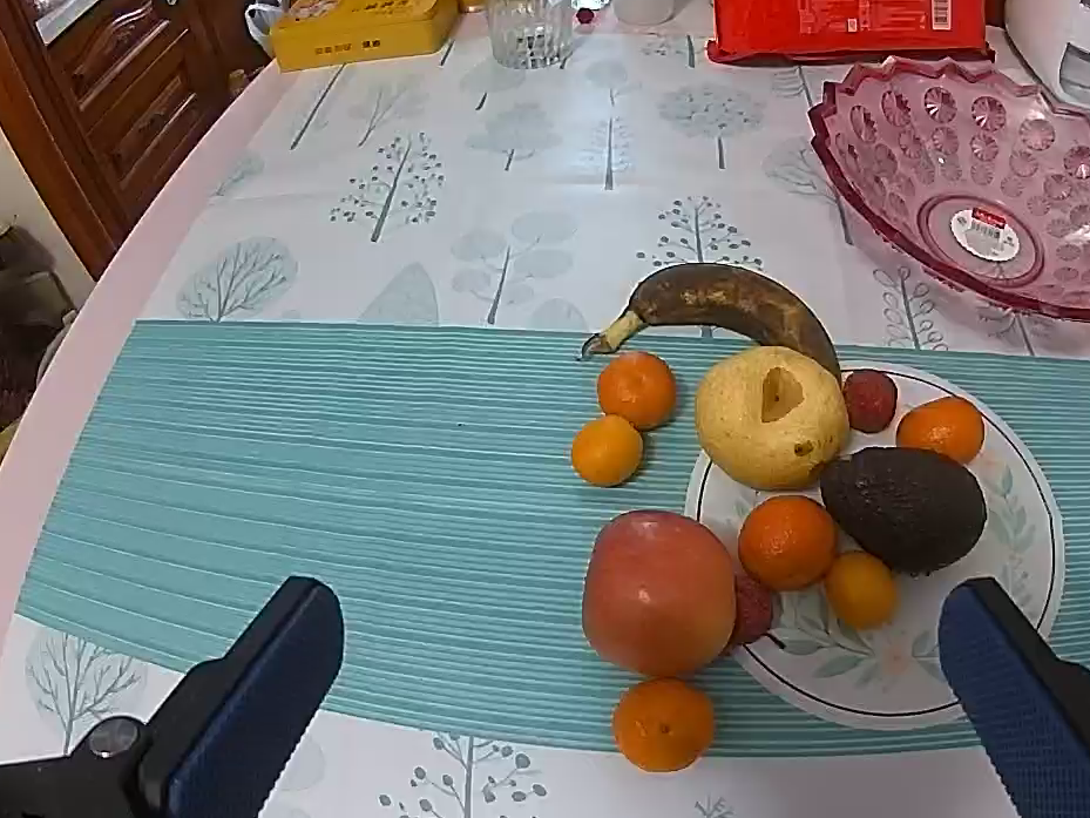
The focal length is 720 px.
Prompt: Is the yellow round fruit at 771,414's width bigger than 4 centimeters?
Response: yep

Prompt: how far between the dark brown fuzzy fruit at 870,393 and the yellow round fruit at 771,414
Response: 6.9 centimeters

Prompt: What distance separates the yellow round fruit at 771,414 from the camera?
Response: 32.7 centimeters

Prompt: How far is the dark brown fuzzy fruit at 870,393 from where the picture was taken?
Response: 36.1 centimeters

